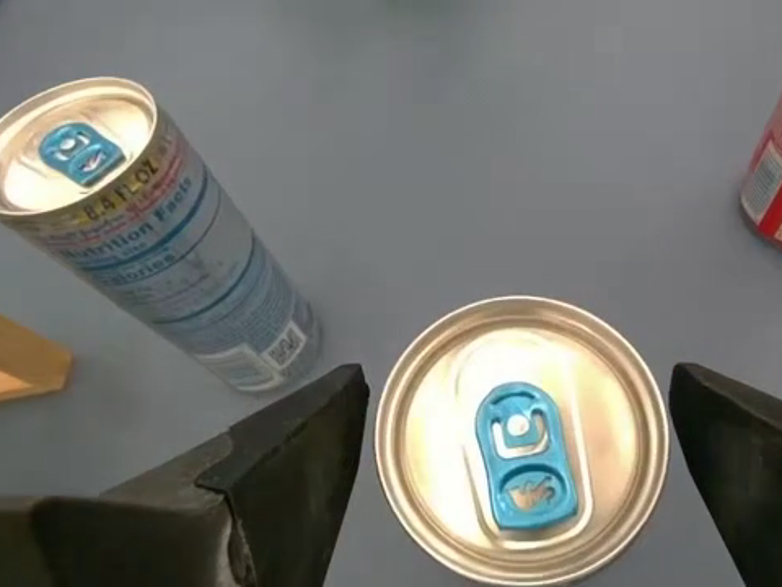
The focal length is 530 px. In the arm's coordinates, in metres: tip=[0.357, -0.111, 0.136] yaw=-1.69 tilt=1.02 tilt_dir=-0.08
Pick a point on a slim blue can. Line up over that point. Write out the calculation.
Slim blue can: pixel (512, 441)
Going straight down, the gripper lands at: (518, 391)
Error right in the image ≈ -0.001 m
Error up in the image ≈ -0.015 m
Image right, in the arm's axes = (cos(yaw), sin(yaw)) = (cos(-1.69), sin(-1.69)) = (-0.119, -0.993)
Image up, in the arm's axes = (-sin(yaw), cos(yaw)) = (0.993, -0.119)
Move = error right * image right + error up * image up = -0.001 * (-0.119, -0.993) + (-0.015) * (0.993, -0.119) = (-0.015, 0.003) m
New position = tip + move = (0.357, -0.111) + (-0.015, 0.003) = (0.342, -0.108) m
Length of the move = sqrt((-0.015)^2 + 0.003^2) = 0.015 m
Lined up before the move (within 0.02 m)? 0.015 < 0.02, so yes
